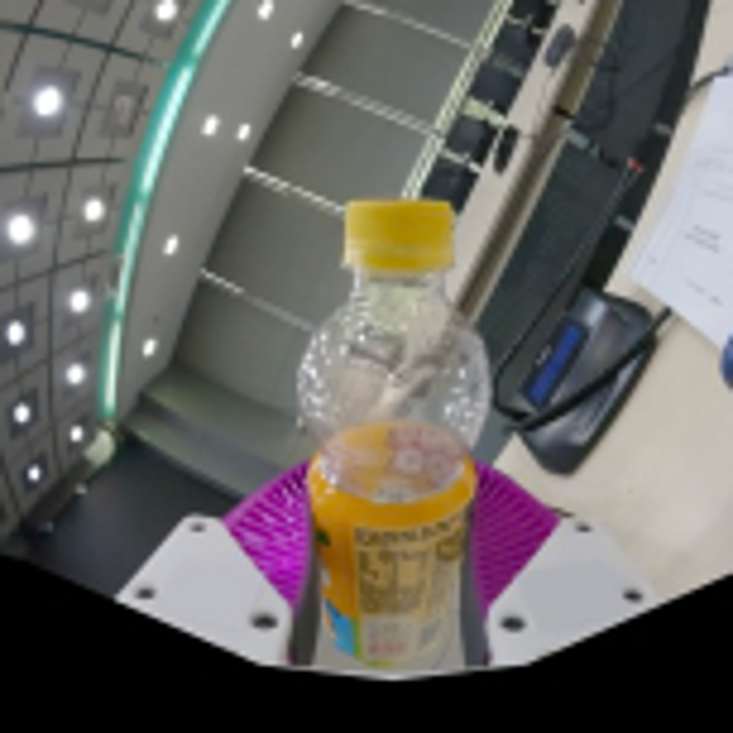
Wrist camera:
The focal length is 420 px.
Given the point at (x=45, y=213) and the point at (x=45, y=285), return the one farther from the camera.
It's the point at (x=45, y=285).

How far from the camera would you say the point at (x=251, y=64) is, in m?
Around 3.14m.

What depth would a depth sensor at the camera report for the point at (x=366, y=40), in m?
Close to 4.11m.

